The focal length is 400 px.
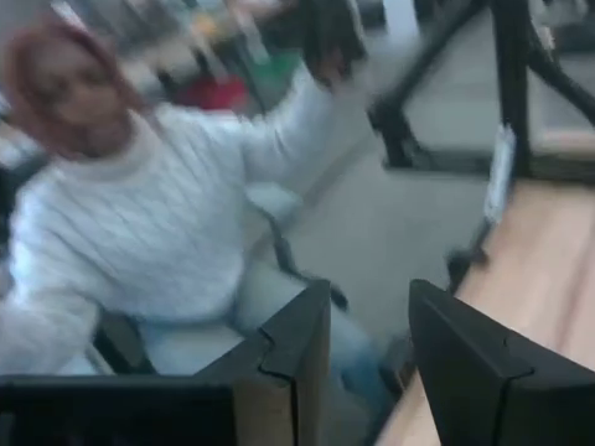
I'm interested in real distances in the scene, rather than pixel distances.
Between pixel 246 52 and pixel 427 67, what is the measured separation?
232.8 cm

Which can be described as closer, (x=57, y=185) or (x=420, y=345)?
(x=420, y=345)

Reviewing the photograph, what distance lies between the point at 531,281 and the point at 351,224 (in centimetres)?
160.3

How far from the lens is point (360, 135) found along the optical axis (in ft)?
9.515

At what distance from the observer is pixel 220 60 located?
2.751 meters

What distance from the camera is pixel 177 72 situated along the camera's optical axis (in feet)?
8.773

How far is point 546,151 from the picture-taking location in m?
0.694

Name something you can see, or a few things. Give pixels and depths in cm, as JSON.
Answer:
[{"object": "white sweater", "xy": [146, 236], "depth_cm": 76.4}]

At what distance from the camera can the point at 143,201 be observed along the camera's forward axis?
75.8cm

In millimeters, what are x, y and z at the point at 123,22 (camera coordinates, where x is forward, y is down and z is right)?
(2686, -1285, -1110)

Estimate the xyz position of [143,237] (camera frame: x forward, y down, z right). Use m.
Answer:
(0.763, 0.026, -0.280)

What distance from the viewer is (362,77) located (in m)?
3.751

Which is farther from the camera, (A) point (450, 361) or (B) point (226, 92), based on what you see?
(B) point (226, 92)

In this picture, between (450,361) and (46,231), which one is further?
(46,231)

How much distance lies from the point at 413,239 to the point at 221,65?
5.830 ft

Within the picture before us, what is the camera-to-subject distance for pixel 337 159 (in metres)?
2.752

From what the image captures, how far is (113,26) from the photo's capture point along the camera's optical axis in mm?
2684

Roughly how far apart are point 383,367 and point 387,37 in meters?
4.135
